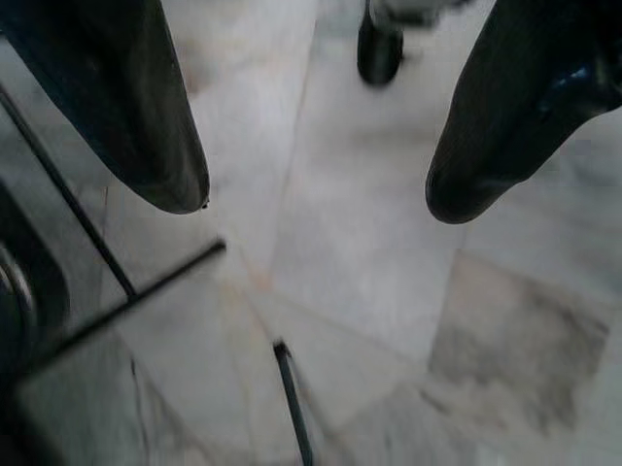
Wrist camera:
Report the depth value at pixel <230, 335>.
About 0.73m.

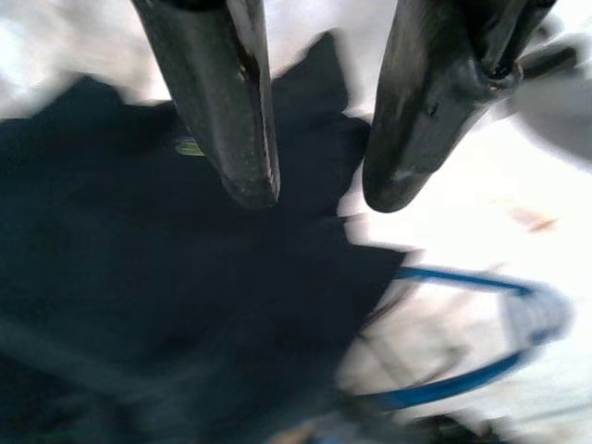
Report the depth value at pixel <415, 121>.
About 0.06m.

